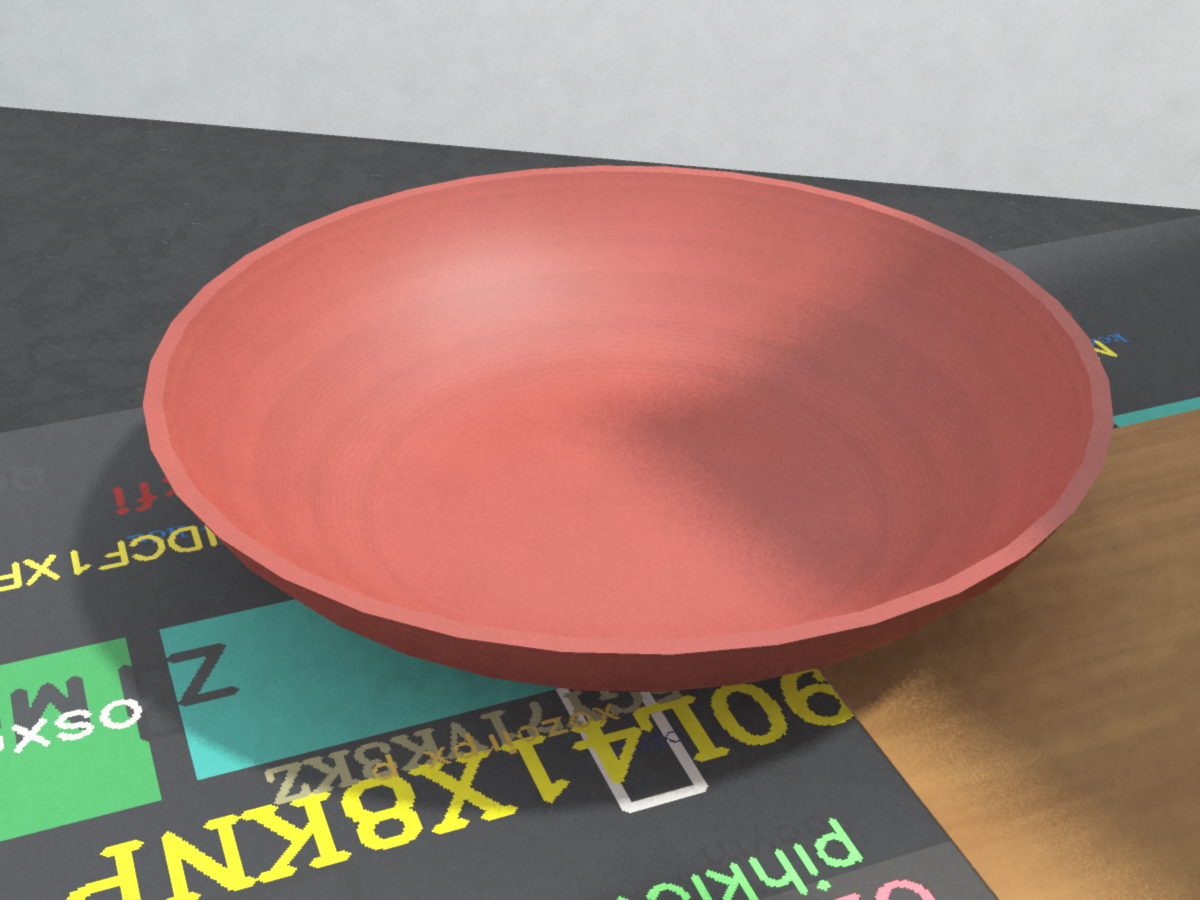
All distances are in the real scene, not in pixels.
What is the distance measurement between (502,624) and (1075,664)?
91 millimetres

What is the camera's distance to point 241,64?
2.686 meters

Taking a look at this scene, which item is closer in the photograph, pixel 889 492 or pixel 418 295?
pixel 889 492

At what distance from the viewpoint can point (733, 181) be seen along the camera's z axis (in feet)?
1.095

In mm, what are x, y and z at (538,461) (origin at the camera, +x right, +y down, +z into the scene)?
(-11, 2, 299)

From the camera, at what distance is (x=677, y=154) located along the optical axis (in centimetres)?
261.1

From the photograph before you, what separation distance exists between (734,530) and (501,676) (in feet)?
0.236

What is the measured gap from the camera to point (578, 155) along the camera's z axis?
2.647 meters

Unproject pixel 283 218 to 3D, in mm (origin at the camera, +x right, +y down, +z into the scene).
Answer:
(-478, -349, 2439)

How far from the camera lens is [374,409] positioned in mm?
305

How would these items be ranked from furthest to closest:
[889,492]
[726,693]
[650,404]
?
[650,404], [889,492], [726,693]

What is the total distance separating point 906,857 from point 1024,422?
0.087 meters

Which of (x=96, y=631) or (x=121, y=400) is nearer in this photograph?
(x=96, y=631)

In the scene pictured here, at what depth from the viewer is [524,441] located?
0.999 ft

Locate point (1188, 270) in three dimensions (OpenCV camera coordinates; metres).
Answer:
(0.137, -0.042, 0.377)

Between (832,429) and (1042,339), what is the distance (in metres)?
0.043

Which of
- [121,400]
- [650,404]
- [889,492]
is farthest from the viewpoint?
[121,400]

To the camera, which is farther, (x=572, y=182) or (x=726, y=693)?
(x=572, y=182)

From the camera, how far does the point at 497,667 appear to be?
0.215 m

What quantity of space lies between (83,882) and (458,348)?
0.137 meters

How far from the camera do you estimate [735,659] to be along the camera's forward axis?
0.689ft

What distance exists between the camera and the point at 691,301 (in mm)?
332

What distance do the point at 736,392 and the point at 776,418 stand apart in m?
0.012
